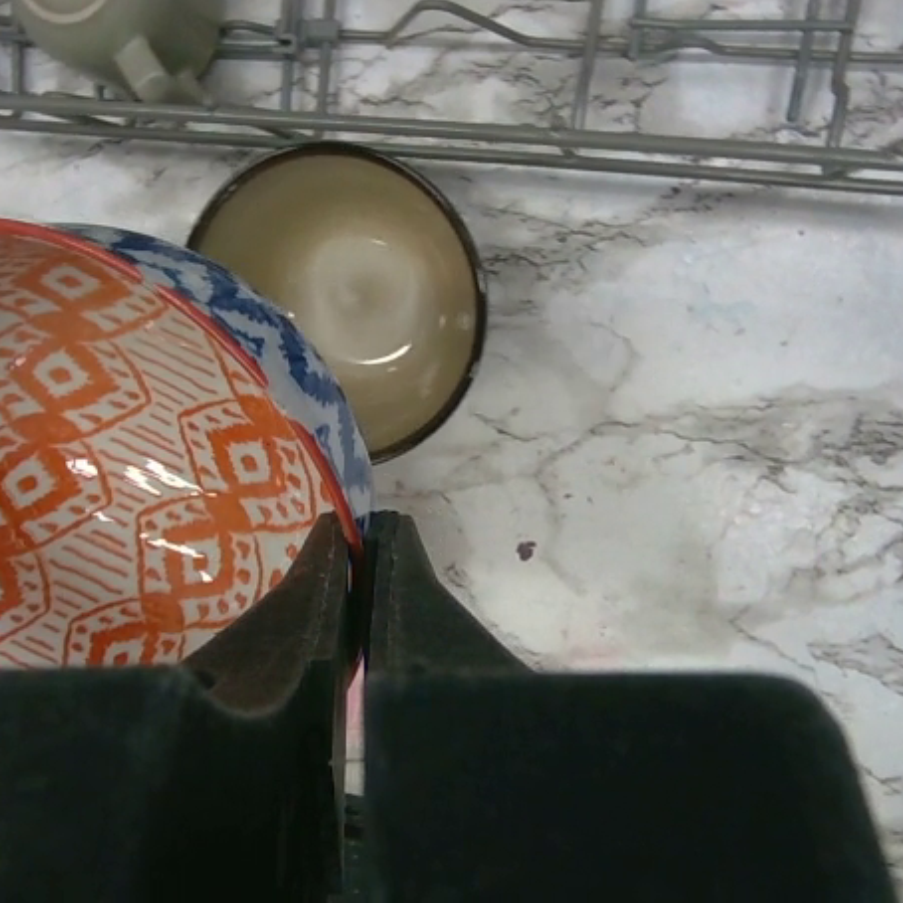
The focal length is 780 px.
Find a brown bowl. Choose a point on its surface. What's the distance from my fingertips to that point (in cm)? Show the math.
Where the fingertips would meet: at (375, 533), depth: about 14.9 cm
Brown bowl: at (331, 227), depth: about 30.6 cm
Ahead = object depth - fingertip depth = 30.6 - 14.9 = 15.7 cm
Right of the fingertips: about -2.4 cm
Down from the fingertips: about -9.9 cm
Total distance = sqrt(ahead^2 + right^2 + down^2) = sqrt(15.7^2 + (-2.4)^2 + (-9.9)^2) = 18.7 cm
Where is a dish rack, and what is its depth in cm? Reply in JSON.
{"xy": [862, 66], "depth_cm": 26.9}
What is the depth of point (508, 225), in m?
0.308
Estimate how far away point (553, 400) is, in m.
0.319
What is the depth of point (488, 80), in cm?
29.8
